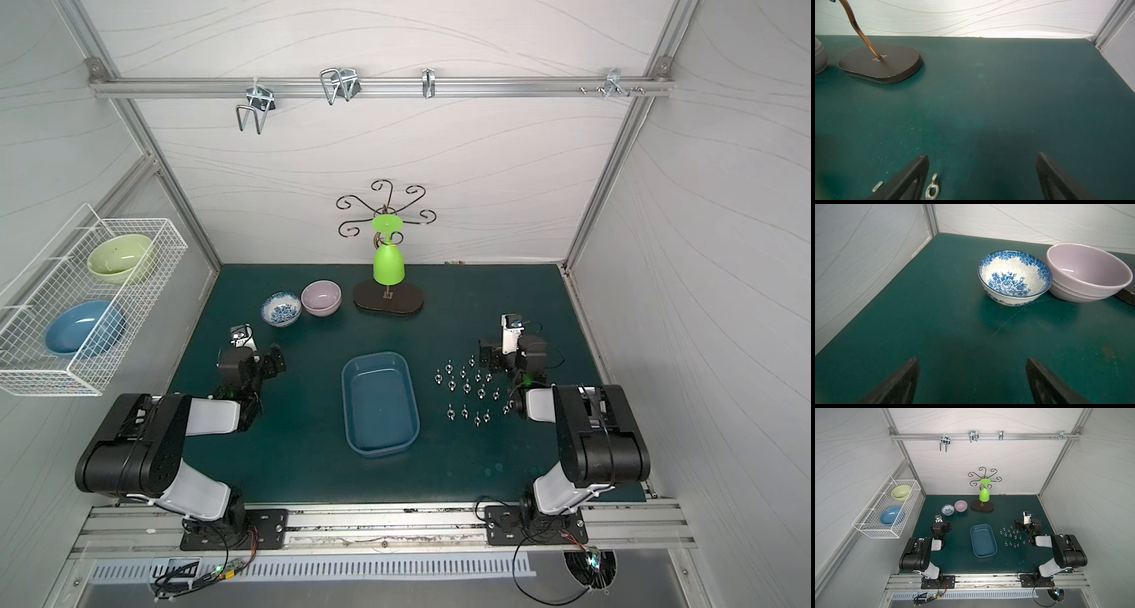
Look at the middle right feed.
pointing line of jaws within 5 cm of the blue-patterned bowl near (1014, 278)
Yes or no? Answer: No.
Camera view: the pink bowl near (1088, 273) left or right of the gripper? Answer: right
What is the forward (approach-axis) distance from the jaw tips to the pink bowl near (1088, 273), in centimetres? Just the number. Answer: 14.9
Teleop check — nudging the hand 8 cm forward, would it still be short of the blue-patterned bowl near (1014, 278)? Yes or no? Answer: Yes.
